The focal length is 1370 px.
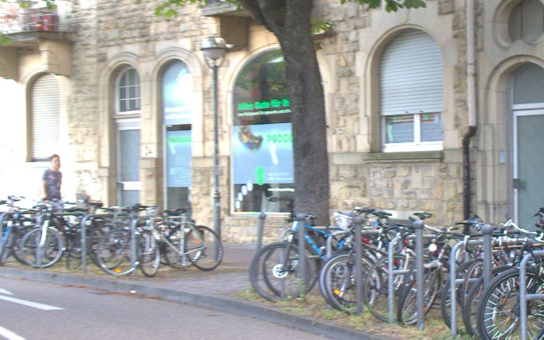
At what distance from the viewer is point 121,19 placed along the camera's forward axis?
2948cm

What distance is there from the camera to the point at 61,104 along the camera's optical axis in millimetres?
31230

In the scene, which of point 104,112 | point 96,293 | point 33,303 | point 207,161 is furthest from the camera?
point 104,112

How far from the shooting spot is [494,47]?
20.9 m

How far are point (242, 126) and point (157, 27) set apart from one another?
3.36m

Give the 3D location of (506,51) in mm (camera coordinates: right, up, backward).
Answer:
(3506, 1763, -20528)

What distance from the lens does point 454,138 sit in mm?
21723

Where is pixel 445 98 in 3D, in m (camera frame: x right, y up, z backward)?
(2.80, 1.16, -22.22)

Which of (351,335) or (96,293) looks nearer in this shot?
(351,335)

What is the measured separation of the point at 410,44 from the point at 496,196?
3481mm

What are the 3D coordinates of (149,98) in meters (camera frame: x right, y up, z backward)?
(-2.61, 1.51, -29.22)

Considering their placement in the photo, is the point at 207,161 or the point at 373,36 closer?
the point at 373,36

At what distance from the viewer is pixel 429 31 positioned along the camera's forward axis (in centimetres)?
2239

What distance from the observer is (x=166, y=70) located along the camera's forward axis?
28.5m

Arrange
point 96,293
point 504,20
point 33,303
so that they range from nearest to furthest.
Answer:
point 33,303 < point 96,293 < point 504,20

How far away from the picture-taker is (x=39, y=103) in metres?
31.6

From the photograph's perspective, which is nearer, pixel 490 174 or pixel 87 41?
pixel 490 174

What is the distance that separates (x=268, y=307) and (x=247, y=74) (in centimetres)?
1136

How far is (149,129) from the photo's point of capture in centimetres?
2923

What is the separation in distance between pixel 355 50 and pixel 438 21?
2403mm

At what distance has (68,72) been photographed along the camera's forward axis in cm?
3016

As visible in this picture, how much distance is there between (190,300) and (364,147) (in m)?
6.96

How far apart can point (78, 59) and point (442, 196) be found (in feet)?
37.3
